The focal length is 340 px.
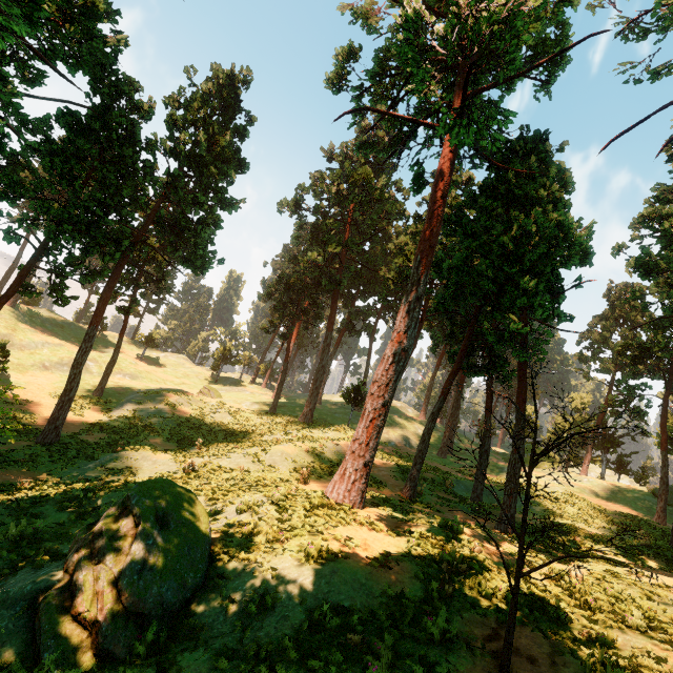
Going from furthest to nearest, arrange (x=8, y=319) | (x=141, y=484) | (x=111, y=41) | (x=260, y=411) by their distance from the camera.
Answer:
1. (x=8, y=319)
2. (x=260, y=411)
3. (x=111, y=41)
4. (x=141, y=484)

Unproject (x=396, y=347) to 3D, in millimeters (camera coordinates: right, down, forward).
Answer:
(2604, 476, 14492)

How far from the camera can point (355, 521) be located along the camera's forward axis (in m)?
11.9

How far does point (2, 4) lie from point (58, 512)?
15.8m

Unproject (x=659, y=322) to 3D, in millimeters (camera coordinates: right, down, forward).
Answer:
(28813, -1265, 29984)

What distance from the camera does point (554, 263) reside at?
60.5 feet

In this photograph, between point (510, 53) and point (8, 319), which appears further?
point (8, 319)

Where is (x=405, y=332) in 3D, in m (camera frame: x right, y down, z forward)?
(2.99, -0.16, 14.60)

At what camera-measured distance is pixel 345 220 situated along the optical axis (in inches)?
1702

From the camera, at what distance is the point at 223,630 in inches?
284

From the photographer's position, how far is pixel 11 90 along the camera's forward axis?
16000 millimetres

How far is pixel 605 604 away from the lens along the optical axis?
30.2ft

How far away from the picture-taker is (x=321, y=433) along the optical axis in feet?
96.0

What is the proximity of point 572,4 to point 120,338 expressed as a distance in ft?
133

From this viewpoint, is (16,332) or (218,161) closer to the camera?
(218,161)

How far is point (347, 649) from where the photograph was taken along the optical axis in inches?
255

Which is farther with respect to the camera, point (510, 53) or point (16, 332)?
point (16, 332)

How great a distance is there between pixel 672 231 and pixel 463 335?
1468cm

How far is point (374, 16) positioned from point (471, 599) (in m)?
26.6

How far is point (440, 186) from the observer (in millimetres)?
15758

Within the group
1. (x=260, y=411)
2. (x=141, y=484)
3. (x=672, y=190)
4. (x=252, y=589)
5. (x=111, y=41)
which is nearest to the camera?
(x=252, y=589)

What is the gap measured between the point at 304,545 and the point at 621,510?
3379 cm

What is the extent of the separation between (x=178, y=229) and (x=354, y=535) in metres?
23.9
